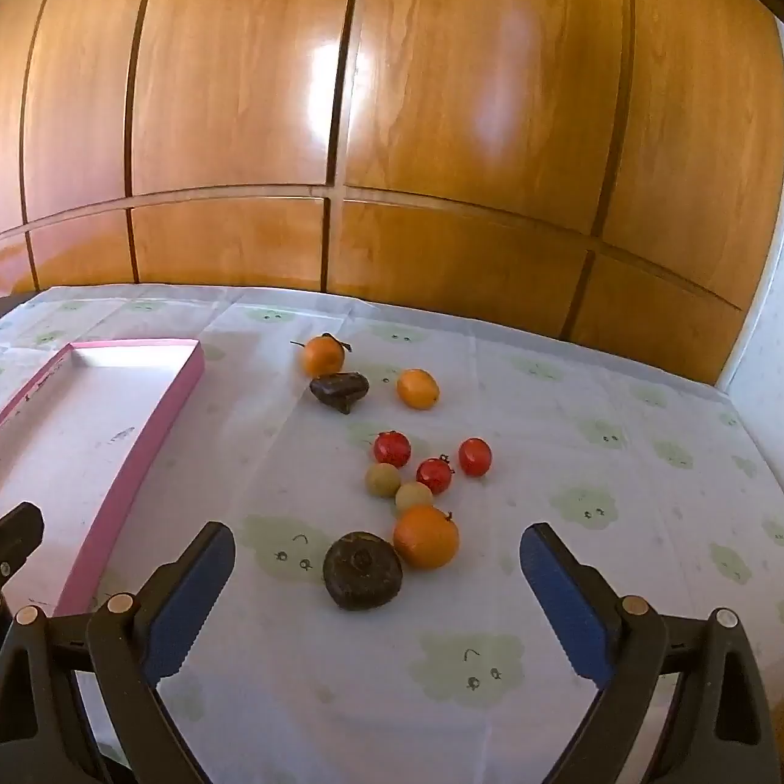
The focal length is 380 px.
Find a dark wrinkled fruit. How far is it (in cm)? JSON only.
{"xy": [362, 567], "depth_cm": 18.6}
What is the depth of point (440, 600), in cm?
19.8
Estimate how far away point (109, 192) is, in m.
0.46
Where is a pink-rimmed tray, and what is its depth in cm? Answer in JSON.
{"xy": [74, 443], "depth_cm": 24.3}
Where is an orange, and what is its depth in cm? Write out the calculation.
Position in the image: (426, 537)
Endpoints: (396, 523), (455, 553)
Span in pixels = sqrt((455 - 396)^2 + (553 - 523)^2) = 66 px
Actual span ≈ 3.7 cm
Distance = focal length * actual span / span in pixels = 380 * 3.7 / 66 = 21.3 cm
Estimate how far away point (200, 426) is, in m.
0.28
